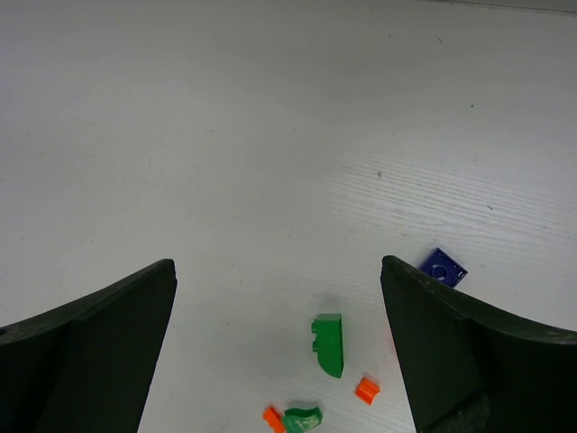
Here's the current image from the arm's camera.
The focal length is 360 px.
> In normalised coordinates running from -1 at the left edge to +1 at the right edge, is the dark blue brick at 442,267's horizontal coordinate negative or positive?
positive
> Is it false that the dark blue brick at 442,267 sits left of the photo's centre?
yes
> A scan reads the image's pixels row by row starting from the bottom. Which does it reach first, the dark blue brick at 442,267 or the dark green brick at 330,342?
the dark green brick
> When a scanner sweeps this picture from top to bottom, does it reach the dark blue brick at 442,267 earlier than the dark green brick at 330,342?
yes
